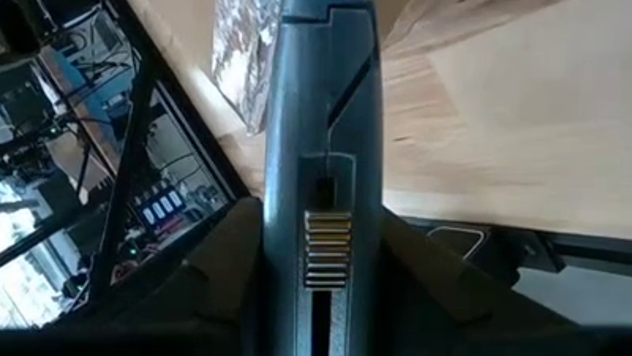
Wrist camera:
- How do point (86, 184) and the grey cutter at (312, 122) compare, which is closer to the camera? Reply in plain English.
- Of point (86, 184) and the grey cutter at (312, 122), the lower depth value goes to the grey cutter at (312, 122).
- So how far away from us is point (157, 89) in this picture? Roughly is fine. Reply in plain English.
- The camera sees point (157, 89) at a depth of 64cm.
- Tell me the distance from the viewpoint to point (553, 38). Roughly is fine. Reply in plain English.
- Seen from the camera, point (553, 38) lies at a depth of 18cm.
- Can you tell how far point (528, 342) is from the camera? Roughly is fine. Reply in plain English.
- Seen from the camera, point (528, 342) lies at a depth of 5cm.
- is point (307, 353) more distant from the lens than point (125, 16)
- No
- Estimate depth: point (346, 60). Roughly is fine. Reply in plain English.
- Point (346, 60) has a depth from the camera of 7cm.
